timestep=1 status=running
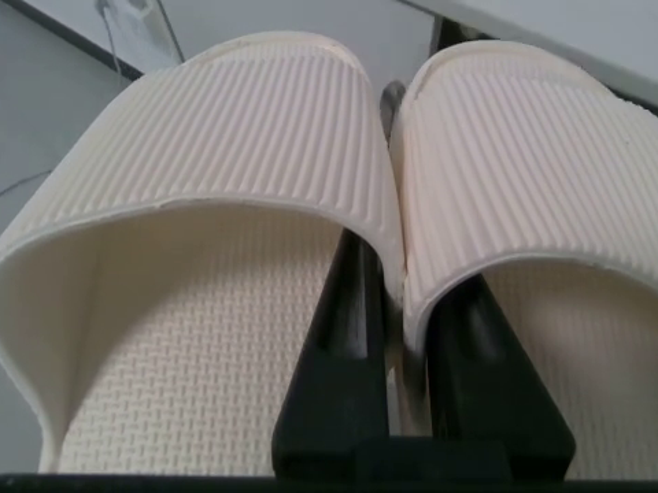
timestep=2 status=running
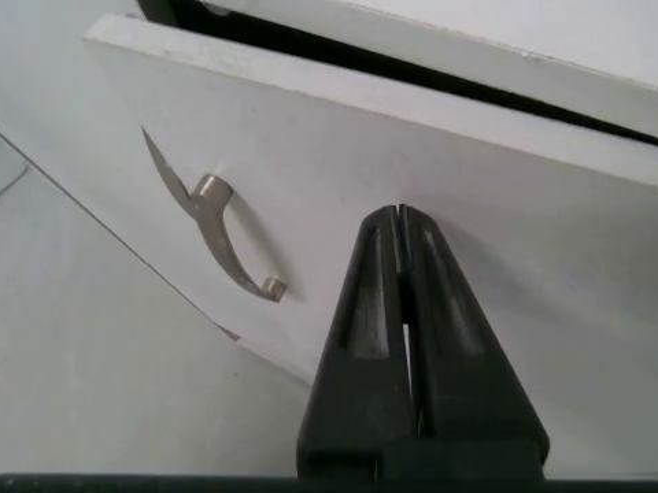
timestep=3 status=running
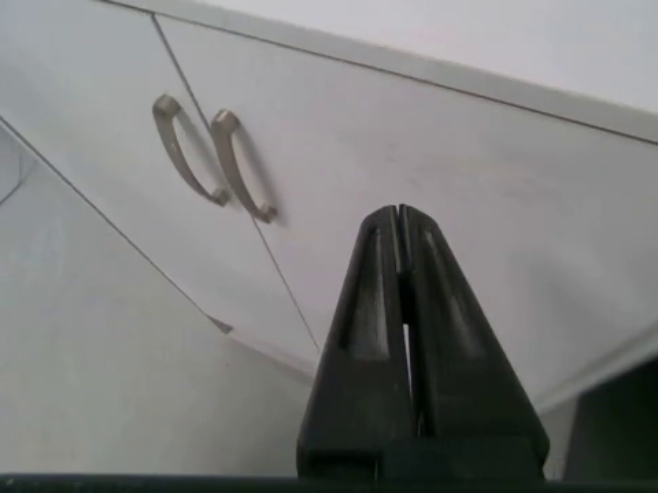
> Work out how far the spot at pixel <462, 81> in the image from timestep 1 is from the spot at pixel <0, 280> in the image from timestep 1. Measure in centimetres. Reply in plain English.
Roughly 14.1 cm in a straight line.
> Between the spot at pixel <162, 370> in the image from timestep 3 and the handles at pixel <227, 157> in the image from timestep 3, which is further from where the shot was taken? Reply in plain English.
That's the spot at pixel <162, 370> in the image from timestep 3.
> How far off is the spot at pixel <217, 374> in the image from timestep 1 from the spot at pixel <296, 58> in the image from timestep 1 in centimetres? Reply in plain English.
It comes to 11.0 cm.
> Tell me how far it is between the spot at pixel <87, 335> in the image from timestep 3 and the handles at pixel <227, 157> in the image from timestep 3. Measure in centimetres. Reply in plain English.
Roughly 101.6 cm in a straight line.
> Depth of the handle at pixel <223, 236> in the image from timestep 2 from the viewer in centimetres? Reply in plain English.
Depth: 19.2 cm.
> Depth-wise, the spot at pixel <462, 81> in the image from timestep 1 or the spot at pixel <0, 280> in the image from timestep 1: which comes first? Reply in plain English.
The spot at pixel <0, 280> in the image from timestep 1 is closer to the camera.
